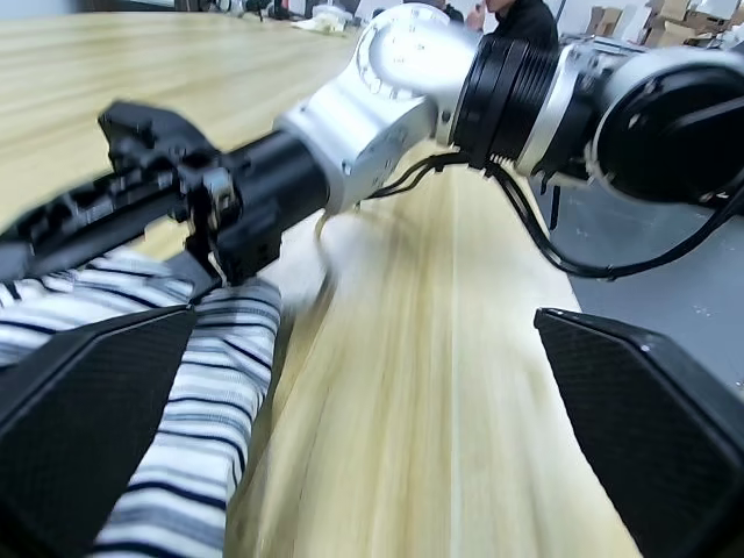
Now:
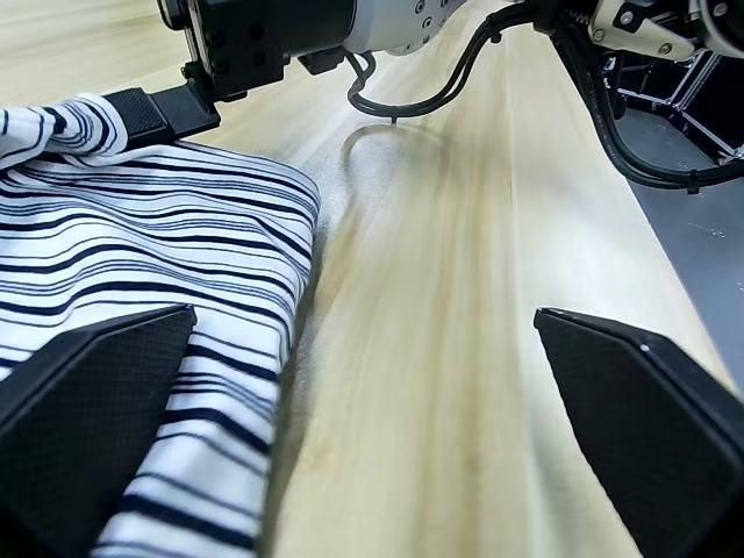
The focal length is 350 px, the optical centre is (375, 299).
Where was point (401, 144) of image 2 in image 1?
[361, 222]
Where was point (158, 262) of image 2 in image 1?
hidden
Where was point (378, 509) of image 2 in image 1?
out of view
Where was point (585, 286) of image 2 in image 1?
[515, 360]
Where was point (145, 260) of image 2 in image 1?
hidden
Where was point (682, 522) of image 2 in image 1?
on the gripper
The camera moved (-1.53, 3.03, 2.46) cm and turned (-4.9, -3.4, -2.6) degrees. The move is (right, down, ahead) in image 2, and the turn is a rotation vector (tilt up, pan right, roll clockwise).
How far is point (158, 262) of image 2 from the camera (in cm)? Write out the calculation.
Same point in image 1: hidden, so can't triangulate
Estimated depth ≈ 12.7 cm
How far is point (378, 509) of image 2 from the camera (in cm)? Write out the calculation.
Same point in image 1: out of view, so can't triangulate
Estimated depth ≈ 10.2 cm
